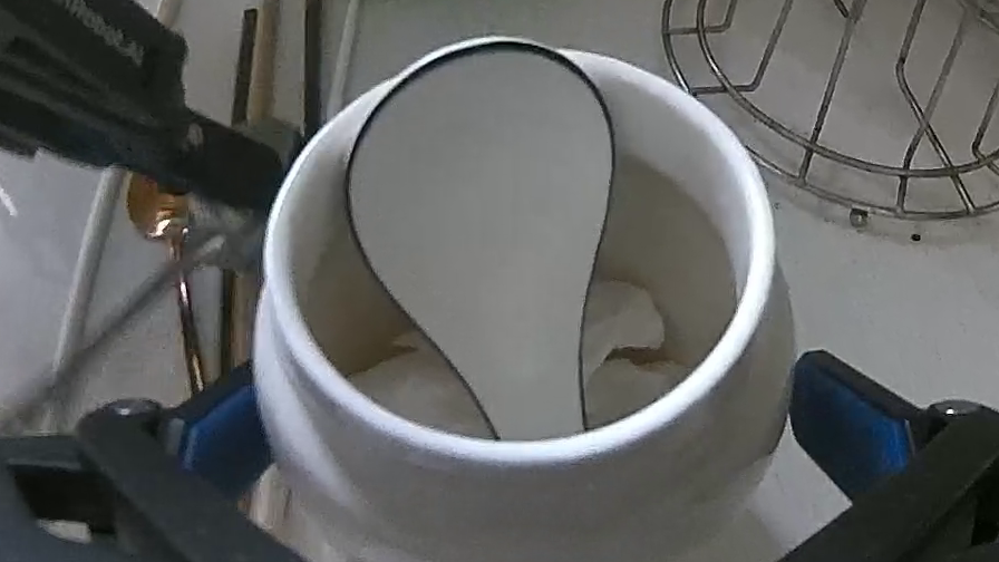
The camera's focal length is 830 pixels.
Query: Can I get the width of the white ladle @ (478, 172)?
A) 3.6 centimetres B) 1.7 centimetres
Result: A
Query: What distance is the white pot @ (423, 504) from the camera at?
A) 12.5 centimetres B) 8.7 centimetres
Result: B
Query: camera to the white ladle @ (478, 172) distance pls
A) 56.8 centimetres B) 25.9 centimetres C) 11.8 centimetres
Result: C
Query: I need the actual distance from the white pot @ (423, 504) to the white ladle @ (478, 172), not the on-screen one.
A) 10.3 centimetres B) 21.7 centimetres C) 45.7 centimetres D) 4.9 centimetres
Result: D
